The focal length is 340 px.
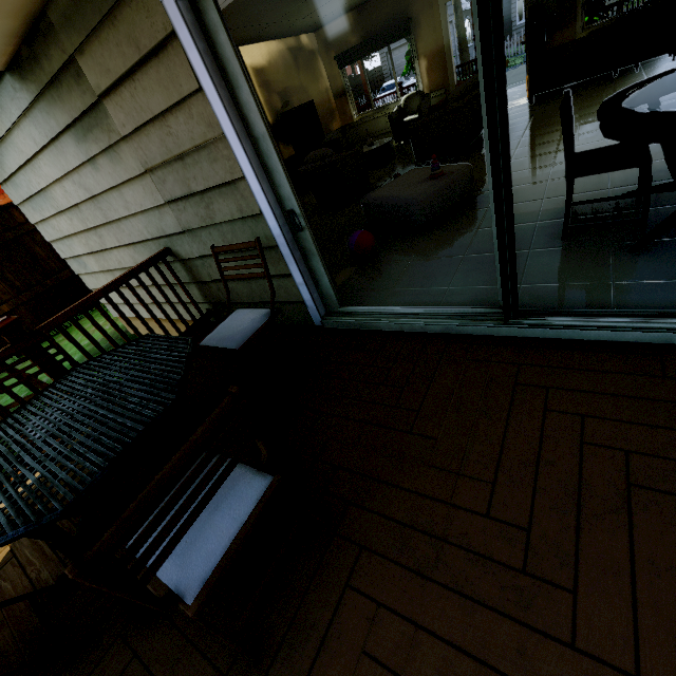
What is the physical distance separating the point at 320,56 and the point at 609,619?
11.1m

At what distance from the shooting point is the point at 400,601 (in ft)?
3.95

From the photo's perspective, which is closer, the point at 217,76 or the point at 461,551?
the point at 461,551

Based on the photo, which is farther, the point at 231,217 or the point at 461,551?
the point at 231,217

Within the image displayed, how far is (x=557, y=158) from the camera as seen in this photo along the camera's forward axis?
395cm

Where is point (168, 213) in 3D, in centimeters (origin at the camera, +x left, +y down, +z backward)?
(145, -106, -289)

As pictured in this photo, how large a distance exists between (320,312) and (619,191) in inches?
108

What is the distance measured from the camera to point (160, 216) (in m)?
2.96

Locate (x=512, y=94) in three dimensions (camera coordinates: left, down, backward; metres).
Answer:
(-4.20, -5.85, -8.12)

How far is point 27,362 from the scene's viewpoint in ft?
20.1

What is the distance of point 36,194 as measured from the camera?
3.83 m

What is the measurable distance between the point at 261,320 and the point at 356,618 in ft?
5.21

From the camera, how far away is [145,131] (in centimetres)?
240

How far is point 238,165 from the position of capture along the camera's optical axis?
219 cm

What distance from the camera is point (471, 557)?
123 cm

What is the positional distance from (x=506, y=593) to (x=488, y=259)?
2318 mm

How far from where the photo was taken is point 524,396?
1.67 meters

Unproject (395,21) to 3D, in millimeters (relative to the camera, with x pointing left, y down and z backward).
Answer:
(-1280, -7034, -7516)

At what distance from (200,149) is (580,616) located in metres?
2.96

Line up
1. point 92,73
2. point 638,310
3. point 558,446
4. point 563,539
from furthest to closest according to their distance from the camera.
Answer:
point 92,73 > point 638,310 > point 558,446 > point 563,539

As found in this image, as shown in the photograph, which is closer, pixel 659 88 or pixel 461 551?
pixel 461 551

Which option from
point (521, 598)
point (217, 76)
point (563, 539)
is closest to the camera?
point (521, 598)

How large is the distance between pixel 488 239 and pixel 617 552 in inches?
99.6
